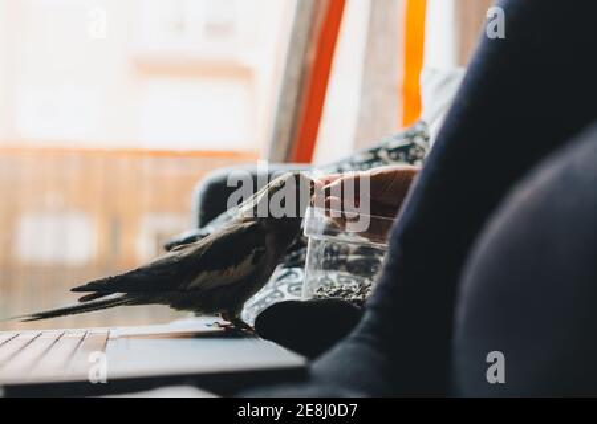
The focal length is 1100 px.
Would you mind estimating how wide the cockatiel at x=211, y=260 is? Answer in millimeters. 84 mm
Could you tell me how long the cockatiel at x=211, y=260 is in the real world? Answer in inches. 11.2 in
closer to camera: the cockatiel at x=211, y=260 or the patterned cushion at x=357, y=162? the cockatiel
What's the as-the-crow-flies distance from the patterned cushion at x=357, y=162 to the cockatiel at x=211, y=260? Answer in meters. 0.552 m
